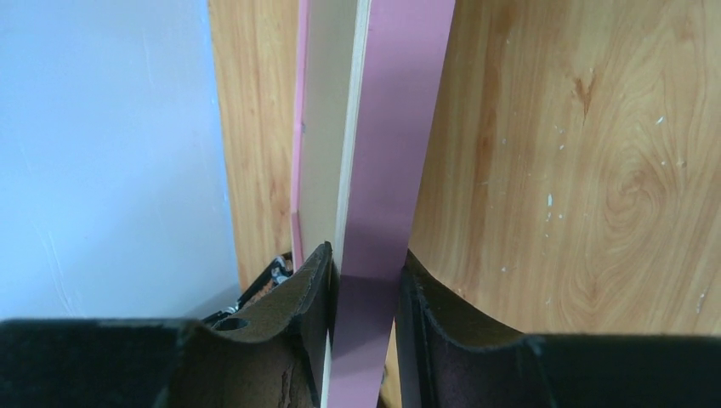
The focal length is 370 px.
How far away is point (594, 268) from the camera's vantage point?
0.25 metres

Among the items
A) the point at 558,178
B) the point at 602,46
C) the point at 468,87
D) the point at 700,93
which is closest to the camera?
the point at 700,93

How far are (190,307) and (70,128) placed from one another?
1.053ft

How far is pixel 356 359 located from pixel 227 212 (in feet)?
1.82

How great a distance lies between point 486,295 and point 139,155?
48.7cm

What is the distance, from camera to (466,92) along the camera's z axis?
0.935ft

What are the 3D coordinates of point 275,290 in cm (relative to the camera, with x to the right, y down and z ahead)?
(-2.4, 2.1, 9.5)

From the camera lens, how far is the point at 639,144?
0.716 feet

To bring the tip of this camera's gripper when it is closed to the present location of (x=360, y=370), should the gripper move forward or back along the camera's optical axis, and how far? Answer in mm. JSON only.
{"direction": "back", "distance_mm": 24}

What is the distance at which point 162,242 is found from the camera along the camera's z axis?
0.56 metres

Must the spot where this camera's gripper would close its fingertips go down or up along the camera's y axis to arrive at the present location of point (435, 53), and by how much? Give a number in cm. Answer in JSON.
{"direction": "up", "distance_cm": 5.5}

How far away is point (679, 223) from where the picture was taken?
8.44 inches

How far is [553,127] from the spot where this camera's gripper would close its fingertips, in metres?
0.18

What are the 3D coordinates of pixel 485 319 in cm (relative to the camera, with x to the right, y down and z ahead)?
(2.5, 2.4, 7.8)

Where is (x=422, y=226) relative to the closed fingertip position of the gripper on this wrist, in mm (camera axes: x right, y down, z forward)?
(53, 1, 199)

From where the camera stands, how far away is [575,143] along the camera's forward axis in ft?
0.79

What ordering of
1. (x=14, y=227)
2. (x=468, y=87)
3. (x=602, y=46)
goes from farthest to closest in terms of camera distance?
(x=14, y=227) > (x=468, y=87) > (x=602, y=46)

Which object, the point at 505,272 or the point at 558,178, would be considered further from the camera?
the point at 505,272

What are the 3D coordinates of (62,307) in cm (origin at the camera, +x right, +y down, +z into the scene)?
(-40.5, 13.3, 48.3)

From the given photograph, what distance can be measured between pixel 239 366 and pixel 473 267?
0.30 m

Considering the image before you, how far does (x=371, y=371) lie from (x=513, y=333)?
7.4cm

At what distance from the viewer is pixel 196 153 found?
1.854ft

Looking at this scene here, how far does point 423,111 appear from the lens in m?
0.10

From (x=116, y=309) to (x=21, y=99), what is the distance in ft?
0.98

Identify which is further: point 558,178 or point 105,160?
point 105,160

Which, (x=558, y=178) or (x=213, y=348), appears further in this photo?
(x=558, y=178)

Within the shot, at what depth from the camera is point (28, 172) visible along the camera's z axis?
1.405ft
